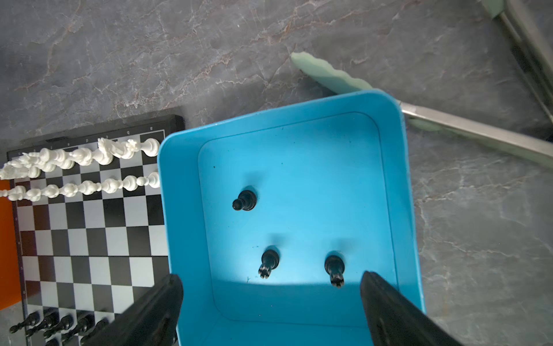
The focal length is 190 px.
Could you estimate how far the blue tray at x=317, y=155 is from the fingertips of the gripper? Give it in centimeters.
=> 11.8 centimeters
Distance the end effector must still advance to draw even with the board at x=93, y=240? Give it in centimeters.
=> 11.5 centimeters
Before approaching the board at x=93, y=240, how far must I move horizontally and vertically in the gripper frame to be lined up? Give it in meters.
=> left by 0.212 meters and down by 0.088 meters
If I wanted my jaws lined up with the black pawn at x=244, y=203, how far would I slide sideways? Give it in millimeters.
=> left by 22 millimeters
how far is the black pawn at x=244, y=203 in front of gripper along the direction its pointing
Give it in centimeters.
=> 8.7 centimeters
